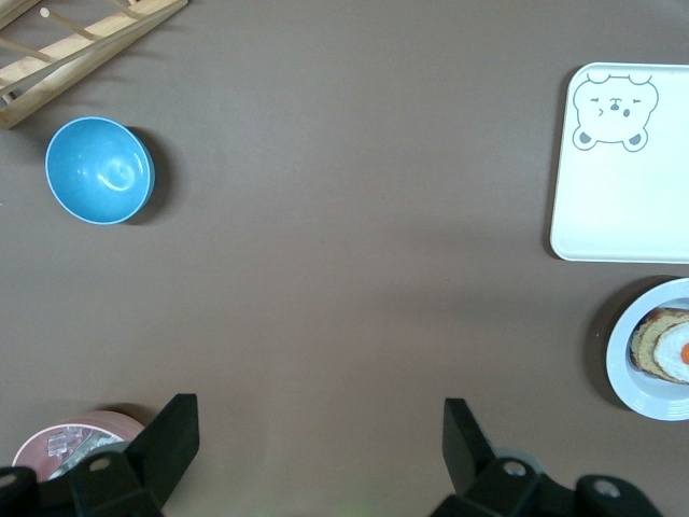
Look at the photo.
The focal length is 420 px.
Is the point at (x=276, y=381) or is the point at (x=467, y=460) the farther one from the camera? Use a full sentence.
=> When the point at (x=276, y=381) and the point at (x=467, y=460) are compared by camera distance, the farther is the point at (x=276, y=381).
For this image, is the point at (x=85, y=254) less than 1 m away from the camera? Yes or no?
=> yes
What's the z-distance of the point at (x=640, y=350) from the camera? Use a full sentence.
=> Looking through the camera, the point at (x=640, y=350) is about 0.586 m away.
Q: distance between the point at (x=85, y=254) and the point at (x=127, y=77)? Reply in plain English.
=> Straight-line distance, the point at (x=85, y=254) to the point at (x=127, y=77): 0.256 m.
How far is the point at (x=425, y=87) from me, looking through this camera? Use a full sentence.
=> The point at (x=425, y=87) lies at roughly 0.559 m from the camera.
